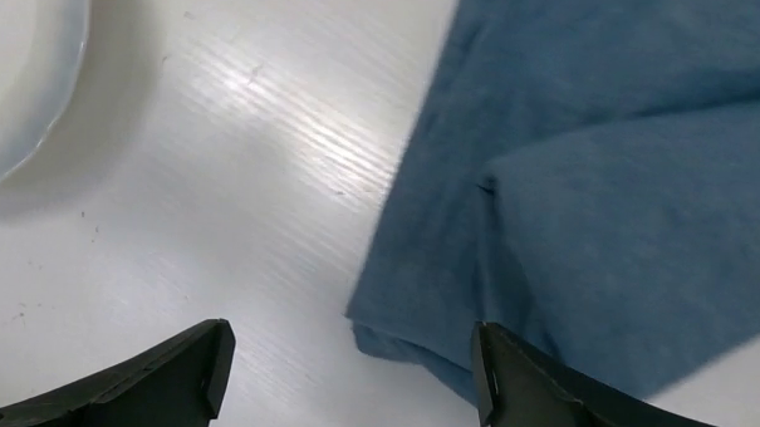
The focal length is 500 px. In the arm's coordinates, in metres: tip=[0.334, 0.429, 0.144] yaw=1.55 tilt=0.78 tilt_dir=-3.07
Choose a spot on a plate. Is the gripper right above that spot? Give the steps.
Plate: pixel (21, 20)
Going straight down, the gripper lands at: (380, 285)
Gap right in the image ≈ -0.195 m
Gap up in the image ≈ 0.144 m
Image right, in the arm's axes = (cos(yaw), sin(yaw)) = (cos(1.55), sin(1.55)) = (0.021, 1.000)
Image up, in the arm's axes = (-sin(yaw), cos(yaw)) = (-1.000, 0.021)
Move = gap right × image right + gap up × image up = -0.195 × (0.021, 1.000) + 0.144 × (-1.000, 0.021) = (-0.148, -0.192) m
Goal = tip + move = (0.334, 0.429) + (-0.148, -0.192) = (0.186, 0.237) m
Distance to move = √((-0.148)² + (-0.192)²) = 0.242 m
Lined up (within 0.02 m)? 0.242 ≥ 0.02, so no
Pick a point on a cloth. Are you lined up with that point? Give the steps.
Cloth: pixel (574, 197)
Going straight down, the gripper lands at: (380, 285)
Gap right in the image ≈ 0.086 m
Gap up in the image ≈ 0.044 m
Image right, in the arm's axes = (cos(yaw), sin(yaw)) = (cos(1.55), sin(1.55)) = (0.021, 1.000)
Image up, in the arm's axes = (-sin(yaw), cos(yaw)) = (-1.000, 0.021)
Move = gap right × image right + gap up × image up = 0.086 × (0.021, 1.000) + 0.044 × (-1.000, 0.021) = (-0.042, 0.087) m
Goal = tip + move = (0.334, 0.429) + (-0.042, 0.087) = (0.292, 0.516) m
Distance to move = √((-0.042)² + 0.087²) = 0.097 m
Lined up (within 0.02 m)? 0.097 ≥ 0.02, so no
